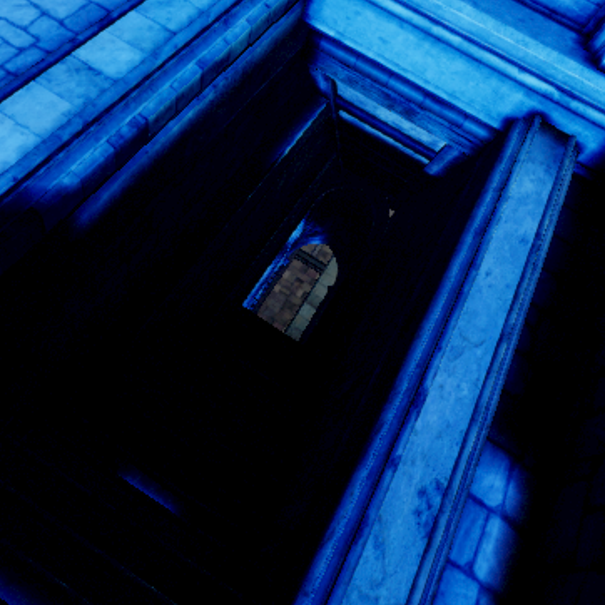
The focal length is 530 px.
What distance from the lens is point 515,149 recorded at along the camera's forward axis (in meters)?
4.51

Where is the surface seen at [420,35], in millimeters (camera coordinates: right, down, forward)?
(1038, -2380, 4558)

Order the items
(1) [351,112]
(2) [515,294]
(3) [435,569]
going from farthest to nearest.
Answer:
(1) [351,112], (2) [515,294], (3) [435,569]

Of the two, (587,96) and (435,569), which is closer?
(435,569)

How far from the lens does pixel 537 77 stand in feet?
14.5

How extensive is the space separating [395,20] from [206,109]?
6.25ft

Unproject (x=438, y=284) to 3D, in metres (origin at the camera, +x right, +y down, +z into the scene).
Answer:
(0.95, -0.15, 3.83)

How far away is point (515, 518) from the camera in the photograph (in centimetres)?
351

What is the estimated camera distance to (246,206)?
6527 millimetres

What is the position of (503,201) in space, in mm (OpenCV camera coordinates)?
(1526, -797, 4091)

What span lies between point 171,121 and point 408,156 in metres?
5.79

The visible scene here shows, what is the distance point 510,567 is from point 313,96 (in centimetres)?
603

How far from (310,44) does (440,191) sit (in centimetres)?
270

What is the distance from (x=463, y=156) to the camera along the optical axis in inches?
246

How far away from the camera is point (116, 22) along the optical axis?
11.6 ft

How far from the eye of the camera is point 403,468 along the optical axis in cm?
305

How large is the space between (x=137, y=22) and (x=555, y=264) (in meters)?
3.77

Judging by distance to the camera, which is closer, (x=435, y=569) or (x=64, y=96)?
(x=435, y=569)

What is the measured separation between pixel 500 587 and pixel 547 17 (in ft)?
14.5

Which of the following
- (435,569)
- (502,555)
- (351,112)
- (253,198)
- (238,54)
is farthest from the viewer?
(351,112)

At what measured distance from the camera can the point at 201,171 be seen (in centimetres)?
499

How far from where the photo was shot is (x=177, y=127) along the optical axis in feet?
12.6

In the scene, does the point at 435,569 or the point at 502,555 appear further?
the point at 502,555
